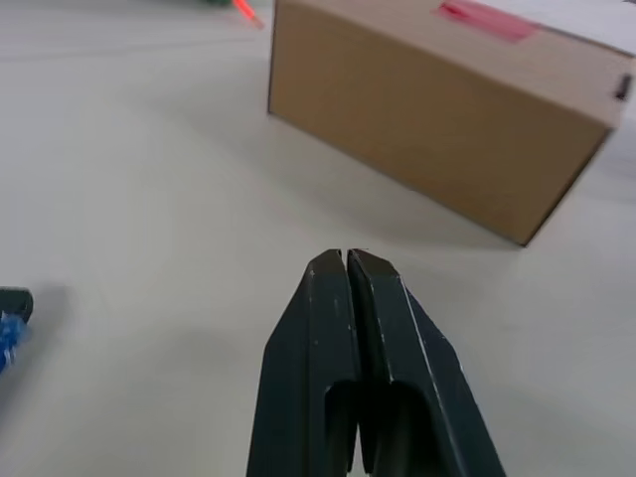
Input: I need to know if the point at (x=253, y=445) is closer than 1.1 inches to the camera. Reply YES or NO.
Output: NO
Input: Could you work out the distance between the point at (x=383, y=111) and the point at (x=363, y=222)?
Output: approx. 2.3 inches
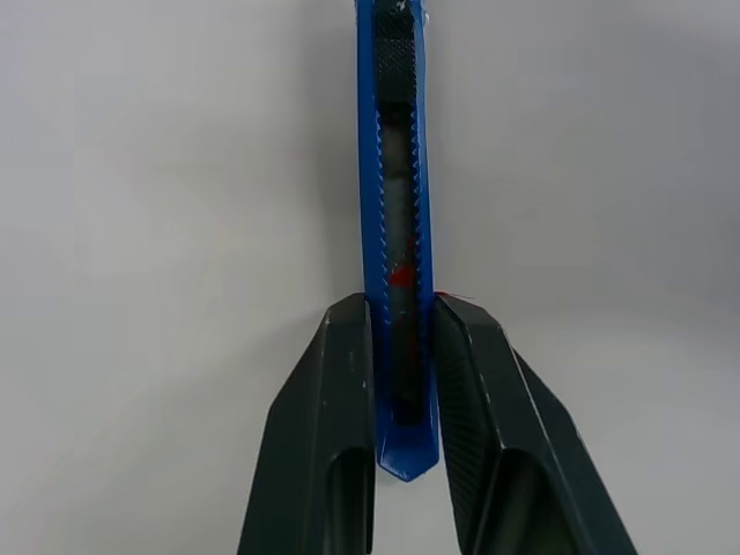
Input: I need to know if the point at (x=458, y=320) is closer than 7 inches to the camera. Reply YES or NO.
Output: YES
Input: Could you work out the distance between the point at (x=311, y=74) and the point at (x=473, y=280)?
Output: approx. 2.3 inches
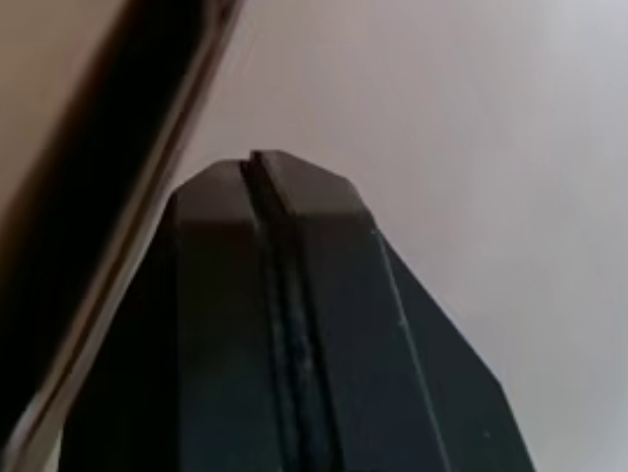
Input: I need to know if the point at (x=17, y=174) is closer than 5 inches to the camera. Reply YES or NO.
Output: YES
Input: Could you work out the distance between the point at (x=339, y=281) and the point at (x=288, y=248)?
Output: approx. 0.2 inches
